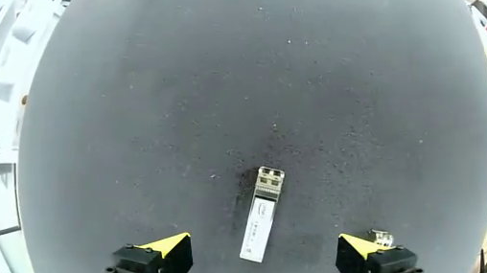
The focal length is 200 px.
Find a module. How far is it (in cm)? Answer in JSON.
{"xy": [262, 215], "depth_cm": 11.3}
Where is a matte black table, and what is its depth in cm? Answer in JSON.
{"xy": [283, 55], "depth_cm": 11.9}
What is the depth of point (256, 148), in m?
0.120
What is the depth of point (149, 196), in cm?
12.4
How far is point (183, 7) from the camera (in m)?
0.124
